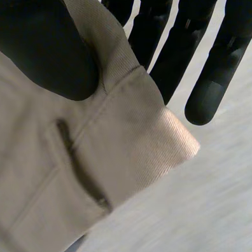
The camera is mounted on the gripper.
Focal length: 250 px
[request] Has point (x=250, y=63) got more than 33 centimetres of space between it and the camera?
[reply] Yep
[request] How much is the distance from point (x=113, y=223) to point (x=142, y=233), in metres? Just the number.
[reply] 0.063
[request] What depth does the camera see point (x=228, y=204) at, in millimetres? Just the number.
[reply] 520
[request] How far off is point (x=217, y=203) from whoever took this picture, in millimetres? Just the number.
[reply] 521
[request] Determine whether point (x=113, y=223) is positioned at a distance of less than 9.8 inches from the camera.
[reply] Nope
